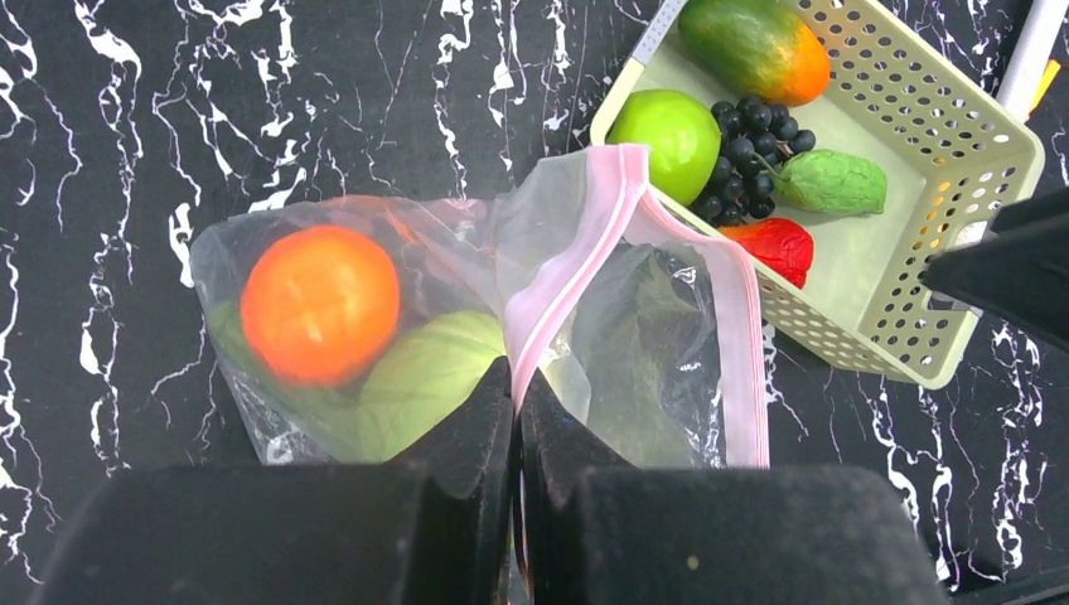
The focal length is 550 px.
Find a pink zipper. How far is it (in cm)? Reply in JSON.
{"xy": [591, 233], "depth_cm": 12.9}
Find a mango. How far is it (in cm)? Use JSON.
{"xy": [758, 43], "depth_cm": 37.5}
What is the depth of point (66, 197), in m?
0.323
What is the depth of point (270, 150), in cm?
35.1
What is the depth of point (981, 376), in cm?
47.3
